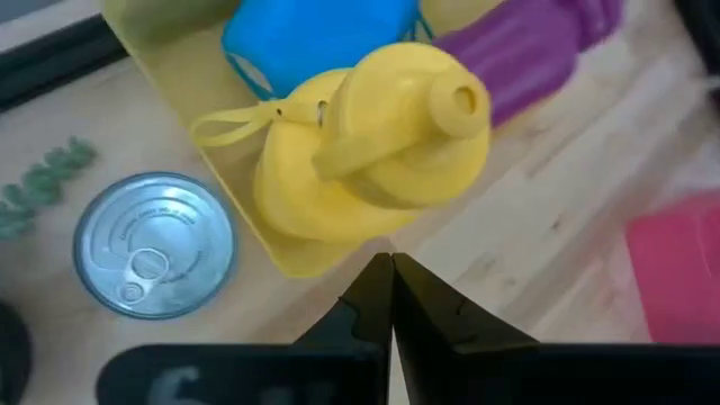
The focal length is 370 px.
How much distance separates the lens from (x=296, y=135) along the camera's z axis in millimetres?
134

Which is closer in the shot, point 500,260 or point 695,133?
point 500,260

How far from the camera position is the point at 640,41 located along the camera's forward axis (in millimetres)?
409

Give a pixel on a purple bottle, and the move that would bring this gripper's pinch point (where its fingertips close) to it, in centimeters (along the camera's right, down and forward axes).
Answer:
(529, 56), offset (9.2, -11.1, 11.2)

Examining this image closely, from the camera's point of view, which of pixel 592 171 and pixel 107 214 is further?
pixel 592 171

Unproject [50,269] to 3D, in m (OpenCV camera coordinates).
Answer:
(-0.187, 0.038, 0.215)

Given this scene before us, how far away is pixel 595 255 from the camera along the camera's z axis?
1.187ft

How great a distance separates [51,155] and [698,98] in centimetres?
63.8

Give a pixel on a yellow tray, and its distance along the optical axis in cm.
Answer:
(192,80), 24.8 cm

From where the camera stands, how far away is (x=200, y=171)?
0.247m

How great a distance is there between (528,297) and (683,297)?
0.490ft

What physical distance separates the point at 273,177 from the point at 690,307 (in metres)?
0.402

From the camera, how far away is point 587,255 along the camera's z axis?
0.358 metres

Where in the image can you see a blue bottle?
(322, 34)

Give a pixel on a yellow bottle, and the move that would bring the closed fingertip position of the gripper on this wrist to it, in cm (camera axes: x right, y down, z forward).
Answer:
[371,146], offset (-0.8, -3.5, -1.0)

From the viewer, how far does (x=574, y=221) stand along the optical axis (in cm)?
35.6

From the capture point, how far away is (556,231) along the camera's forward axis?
34.7cm

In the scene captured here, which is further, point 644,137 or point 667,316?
point 644,137

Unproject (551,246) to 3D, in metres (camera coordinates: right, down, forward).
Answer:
(0.180, 0.039, 0.344)

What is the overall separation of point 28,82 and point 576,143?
1.435ft

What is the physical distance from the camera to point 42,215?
21.6 cm
